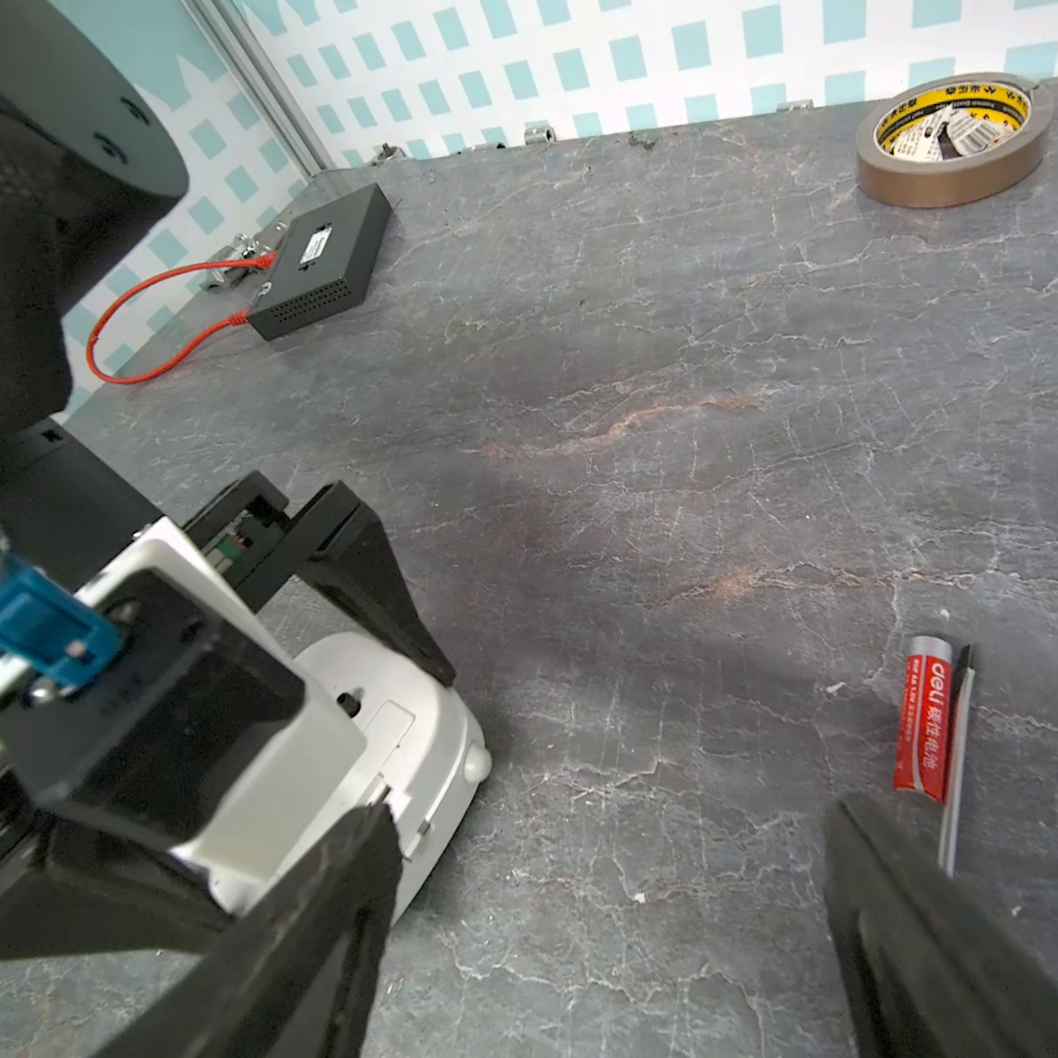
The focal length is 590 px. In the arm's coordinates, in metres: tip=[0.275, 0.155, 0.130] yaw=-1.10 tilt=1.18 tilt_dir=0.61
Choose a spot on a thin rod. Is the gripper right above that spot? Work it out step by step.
Thin rod: pixel (957, 760)
Spot straight below the gripper: (731, 942)
Error right in the picture ≈ 0.078 m
Error up in the picture ≈ 0.042 m
Picture right, in the arm's axes = (cos(yaw), sin(yaw)) = (cos(-1.10), sin(-1.10)) = (0.454, -0.891)
Picture up, in the arm's axes = (-sin(yaw), cos(yaw)) = (0.891, 0.454)
Move = error right × picture right + error up × picture up = 0.078 × (0.454, -0.891) + 0.042 × (0.891, 0.454) = (0.073, -0.050) m
Target = tip + move = (0.275, 0.155) + (0.073, -0.050) = (0.348, 0.105) m
Length of the move = √(0.073² + (-0.050)²) = 0.088 m
Lined up (within 0.02 m)? 0.088 ≥ 0.02, so no
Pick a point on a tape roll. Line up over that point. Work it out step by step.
Tape roll: pixel (951, 137)
Spot straight below the gripper: (731, 942)
Error right in the picture ≈ 0.180 m
Error up in the picture ≈ 0.363 m
Picture right, in the arm's axes = (cos(yaw), sin(yaw)) = (cos(-1.10), sin(-1.10)) = (0.454, -0.891)
Picture up, in the arm's axes = (-sin(yaw), cos(yaw)) = (0.891, 0.454)
Move = error right × picture right + error up × picture up = 0.180 × (0.454, -0.891) + 0.363 × (0.891, 0.454) = (0.405, 0.004) m
Target = tip + move = (0.275, 0.155) + (0.405, 0.004) = (0.680, 0.159) m
Length of the move = √(0.405² + 0.004²) = 0.405 m
Lined up to begin with (within 0.02 m)? 0.405 ≥ 0.02, so no
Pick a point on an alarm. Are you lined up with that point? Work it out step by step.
Alarm: pixel (407, 733)
Spot straight below the gripper: (731, 942)
Error right in the picture ≈ -0.106 m
Error up in the picture ≈ 0.058 m
Picture right, in the arm's axes = (cos(yaw), sin(yaw)) = (cos(-1.10), sin(-1.10)) = (0.454, -0.891)
Picture up, in the arm's axes = (-sin(yaw), cos(yaw)) = (0.891, 0.454)
Move = error right × picture right + error up × picture up = -0.106 × (0.454, -0.891) + 0.058 × (0.891, 0.454) = (0.004, 0.121) m
Target = tip + move = (0.275, 0.155) + (0.004, 0.121) = (0.279, 0.276) m
Length of the move = √(0.004² + 0.121²) = 0.121 m
Lined up (within 0.02 m)? 0.121 ≥ 0.02, so no
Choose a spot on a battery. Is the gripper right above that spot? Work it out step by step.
Battery: pixel (924, 720)
Spot straight below the gripper: (731, 942)
Error right in the picture ≈ 0.070 m
Error up in the picture ≈ 0.052 m
Picture right, in the arm's axes = (cos(yaw), sin(yaw)) = (cos(-1.10), sin(-1.10)) = (0.454, -0.891)
Picture up, in the arm's axes = (-sin(yaw), cos(yaw)) = (0.891, 0.454)
Move = error right × picture right + error up × picture up = 0.070 × (0.454, -0.891) + 0.052 × (0.891, 0.454) = (0.078, -0.039) m
Target = tip + move = (0.275, 0.155) + (0.078, -0.039) = (0.353, 0.116) m
Length of the move = √(0.078² + (-0.039)²) = 0.087 m
Lined up (within 0.02 m)? 0.087 ≥ 0.02, so no
